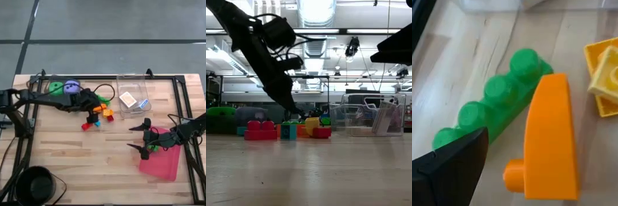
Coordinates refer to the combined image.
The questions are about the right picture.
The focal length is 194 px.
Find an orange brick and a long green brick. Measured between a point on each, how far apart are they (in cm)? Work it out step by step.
Orange brick: at (551, 143), depth ≈ 14.1 cm
Long green brick: at (491, 98), depth ≈ 15.9 cm
Offset in the image plane ≈ 5.8 cm
Depth offset = 15.9 - 14.1 = 1.8 cm
Total distance = √(offset in the image plane² + depth offset²) = √(5.8² + 1.8²) = 6.1 cm
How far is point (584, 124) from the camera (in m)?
0.169
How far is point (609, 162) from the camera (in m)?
0.156
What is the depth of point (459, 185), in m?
0.076
